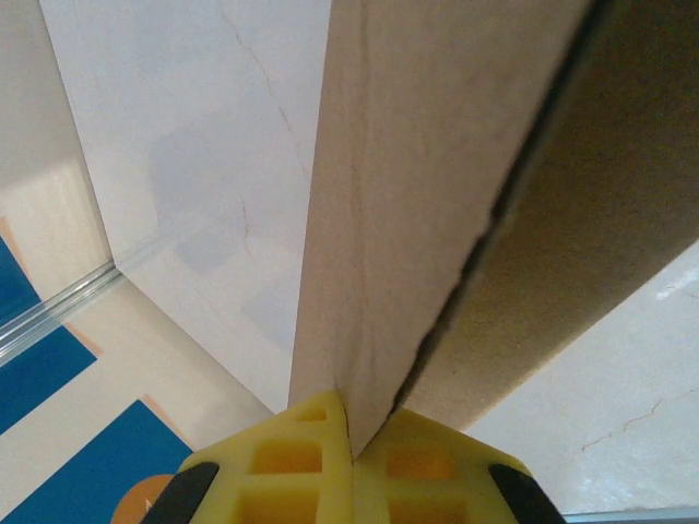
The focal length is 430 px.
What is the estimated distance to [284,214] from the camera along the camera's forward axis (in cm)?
38.3

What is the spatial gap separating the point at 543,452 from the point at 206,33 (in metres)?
0.43

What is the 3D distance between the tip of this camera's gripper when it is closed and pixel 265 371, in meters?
0.60

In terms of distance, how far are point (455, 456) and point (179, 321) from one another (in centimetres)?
79.7

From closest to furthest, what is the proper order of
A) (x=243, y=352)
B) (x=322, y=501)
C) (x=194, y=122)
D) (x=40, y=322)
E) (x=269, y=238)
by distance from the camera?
(x=322, y=501) → (x=194, y=122) → (x=269, y=238) → (x=243, y=352) → (x=40, y=322)

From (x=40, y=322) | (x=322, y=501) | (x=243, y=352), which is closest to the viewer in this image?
(x=322, y=501)

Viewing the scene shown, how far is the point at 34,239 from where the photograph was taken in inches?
26.10

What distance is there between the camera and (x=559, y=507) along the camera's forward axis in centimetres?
39.6

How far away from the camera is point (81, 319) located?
0.81 m

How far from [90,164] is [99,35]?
0.827ft

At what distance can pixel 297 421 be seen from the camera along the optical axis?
0.251 feet

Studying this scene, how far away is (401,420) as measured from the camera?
7.7 centimetres

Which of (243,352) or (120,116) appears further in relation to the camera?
(243,352)

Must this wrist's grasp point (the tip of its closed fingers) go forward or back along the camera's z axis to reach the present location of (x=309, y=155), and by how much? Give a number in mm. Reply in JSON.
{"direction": "forward", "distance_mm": 226}

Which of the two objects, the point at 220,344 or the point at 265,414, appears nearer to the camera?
the point at 220,344

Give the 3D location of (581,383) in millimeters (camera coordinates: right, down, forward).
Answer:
(160, 83, 291)

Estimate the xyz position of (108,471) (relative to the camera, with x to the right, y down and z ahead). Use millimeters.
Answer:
(-394, 345, 702)

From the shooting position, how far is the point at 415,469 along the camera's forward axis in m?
0.07

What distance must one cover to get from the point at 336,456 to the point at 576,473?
0.37 metres

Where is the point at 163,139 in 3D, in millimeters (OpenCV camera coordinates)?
(-187, -125, 434)

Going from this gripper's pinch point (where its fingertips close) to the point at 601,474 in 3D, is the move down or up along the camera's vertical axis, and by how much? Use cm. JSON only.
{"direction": "down", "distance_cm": 13.3}

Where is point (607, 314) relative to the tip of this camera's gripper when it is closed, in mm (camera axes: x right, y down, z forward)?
(150, -3, 154)

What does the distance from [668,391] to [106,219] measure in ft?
2.45

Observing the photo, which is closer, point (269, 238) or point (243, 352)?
point (269, 238)

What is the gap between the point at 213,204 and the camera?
0.45 meters

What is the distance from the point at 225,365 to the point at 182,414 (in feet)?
0.39

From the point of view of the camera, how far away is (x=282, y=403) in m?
0.71
